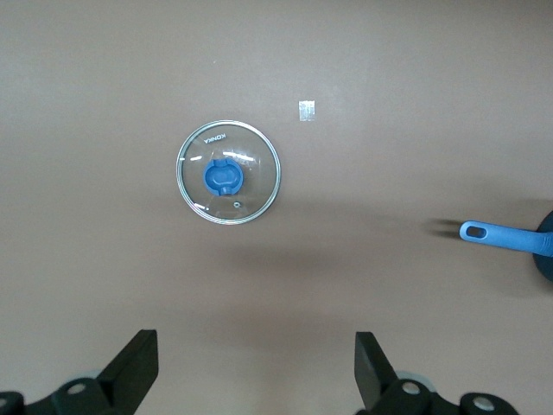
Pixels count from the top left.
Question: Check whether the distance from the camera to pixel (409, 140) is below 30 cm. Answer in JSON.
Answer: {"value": false}

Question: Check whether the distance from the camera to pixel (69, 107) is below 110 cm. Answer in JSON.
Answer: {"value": true}

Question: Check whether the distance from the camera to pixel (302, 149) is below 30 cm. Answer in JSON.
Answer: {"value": false}

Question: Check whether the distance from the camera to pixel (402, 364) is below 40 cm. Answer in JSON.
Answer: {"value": false}

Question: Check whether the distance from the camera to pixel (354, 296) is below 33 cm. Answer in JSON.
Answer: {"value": false}

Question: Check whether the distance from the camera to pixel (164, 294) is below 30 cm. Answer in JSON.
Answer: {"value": false}

